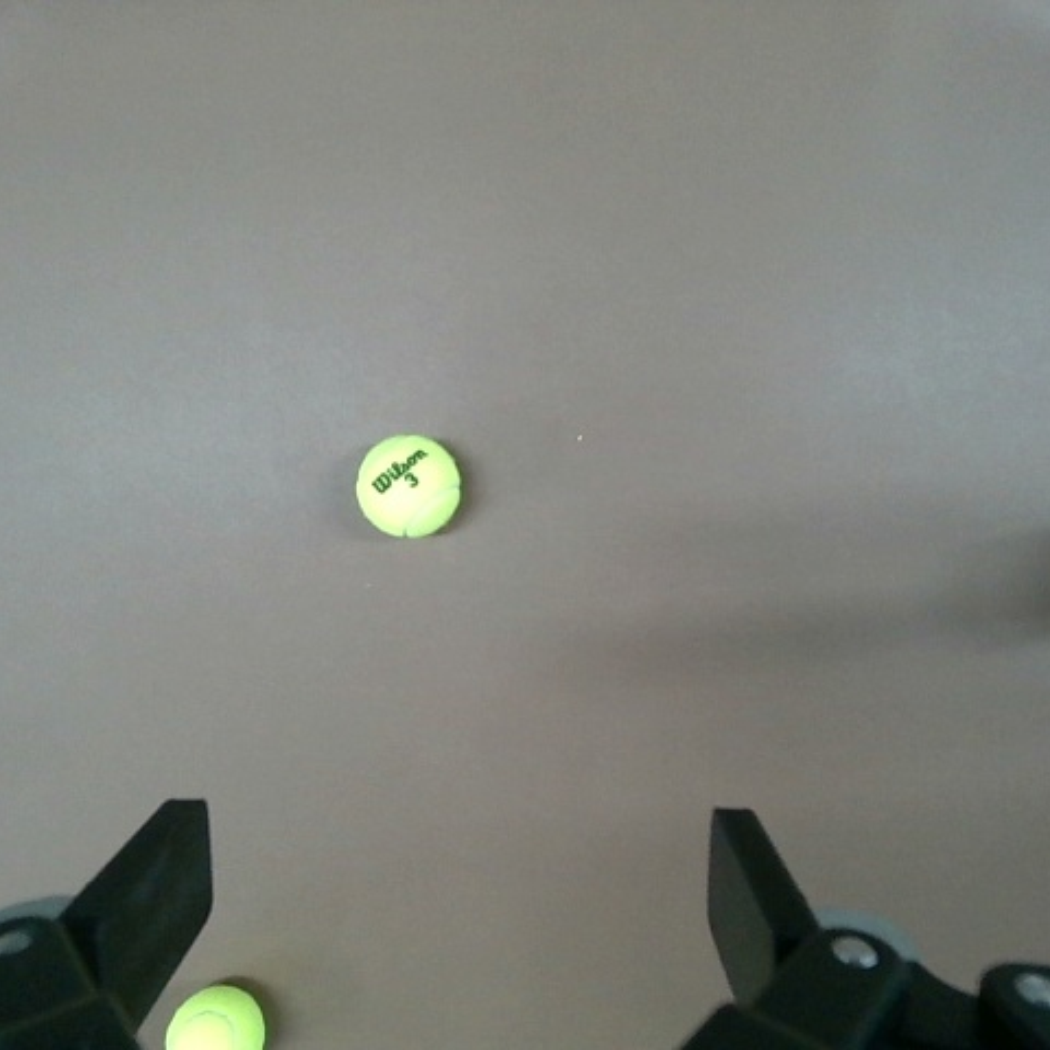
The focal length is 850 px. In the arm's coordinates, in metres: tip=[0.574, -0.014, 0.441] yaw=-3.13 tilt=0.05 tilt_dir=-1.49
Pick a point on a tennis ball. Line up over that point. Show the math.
Tennis ball: pixel (407, 480)
Where the gripper would land: (503, 597)
Error right in the picture: about -0.058 m
Error up in the picture: about 0.083 m
Picture right, in the arm's axes = (cos(yaw), sin(yaw)) = (cos(-3.13), sin(-3.13)) = (-1.000, -0.012)
Picture up, in the arm's axes = (-sin(yaw), cos(yaw)) = (0.012, -1.000)
Move = error right * picture right + error up * picture up = -0.058 * (-1.000, -0.012) + 0.083 * (0.012, -1.000) = (0.059, -0.082) m
Target = tip + move = (0.574, -0.014) + (0.059, -0.082) = (0.633, -0.096) m
Length of the move = sqrt(0.059^2 + (-0.082)^2) = 0.101 m
Lined up already (within 0.02 m)? 0.101 >= 0.02, so no
